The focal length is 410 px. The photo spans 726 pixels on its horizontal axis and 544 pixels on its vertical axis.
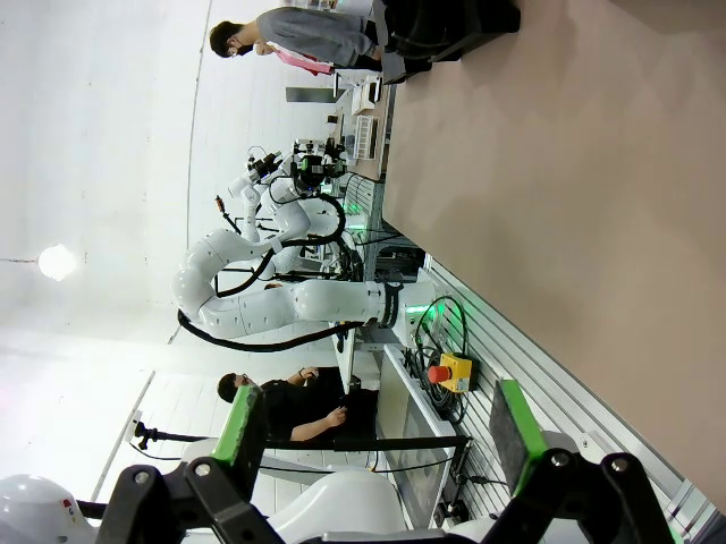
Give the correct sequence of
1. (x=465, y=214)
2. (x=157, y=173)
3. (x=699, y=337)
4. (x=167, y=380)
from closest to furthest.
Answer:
1. (x=699, y=337)
2. (x=465, y=214)
3. (x=167, y=380)
4. (x=157, y=173)

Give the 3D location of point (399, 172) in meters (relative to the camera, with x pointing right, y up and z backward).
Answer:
(0.097, 0.289, -1.077)

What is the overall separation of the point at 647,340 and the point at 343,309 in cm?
83.2

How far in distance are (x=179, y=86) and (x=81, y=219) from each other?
2090mm

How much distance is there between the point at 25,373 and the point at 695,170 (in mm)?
4767

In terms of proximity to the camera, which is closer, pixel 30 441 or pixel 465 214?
pixel 465 214

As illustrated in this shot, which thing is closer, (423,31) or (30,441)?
(423,31)

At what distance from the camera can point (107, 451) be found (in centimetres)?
249.8

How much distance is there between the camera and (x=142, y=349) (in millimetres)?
3875

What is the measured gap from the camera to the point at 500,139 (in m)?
0.556

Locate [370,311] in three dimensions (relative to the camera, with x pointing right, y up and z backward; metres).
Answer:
(0.017, -0.082, -1.083)

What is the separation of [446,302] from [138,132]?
4.800 meters

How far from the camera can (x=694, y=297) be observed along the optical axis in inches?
9.43

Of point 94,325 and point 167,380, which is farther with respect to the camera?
point 94,325

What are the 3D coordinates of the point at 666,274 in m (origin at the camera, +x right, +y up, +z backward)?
(0.247, 0.004, -0.271)

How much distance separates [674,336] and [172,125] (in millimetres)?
5259

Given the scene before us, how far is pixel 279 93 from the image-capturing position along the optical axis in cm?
464.9

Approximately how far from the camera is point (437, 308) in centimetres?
108.6

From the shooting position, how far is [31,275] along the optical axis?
13.932 feet

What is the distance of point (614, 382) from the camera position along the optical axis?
321 millimetres

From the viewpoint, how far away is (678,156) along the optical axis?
0.253 metres

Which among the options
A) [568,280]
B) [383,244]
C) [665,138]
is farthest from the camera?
[383,244]

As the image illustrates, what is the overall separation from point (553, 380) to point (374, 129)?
1.805 meters
